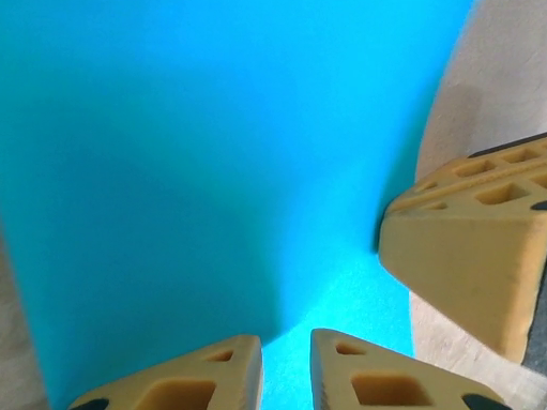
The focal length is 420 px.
Query: Looking at this photo, what's the depth of the sheet at pixel [206, 102]? Round it. Write numbers in words.
Result: Seven centimetres
Query: I want to know how far pixel [499, 14] is from the camera. Round it. Write numbers in words.
Result: Twelve centimetres
Query: Is pixel [510, 377] nearer to the camera than pixel [289, 359], or the other way round?
Result: Pixel [289, 359]
Query: Find the real distance, not the image one, between the sheet at pixel [206, 102] and pixel [437, 263]. Round it. Write numbers in words.
Result: Six centimetres
Query: Tell me the distance from the viewpoint to pixel [438, 107]. Round it. Write numbers in words.
Result: Eleven centimetres
Query: Which lies at the greater depth: pixel [291, 42] or pixel [437, 263]?
Result: Pixel [437, 263]
Query: Depth of pixel [263, 375] from the viewer? Round it. Write numbers in words.
Result: Ten centimetres
Query: how far between pixel [510, 377] and pixel [263, 375]
Round it. Write numbers in words.
Result: Twenty-three centimetres
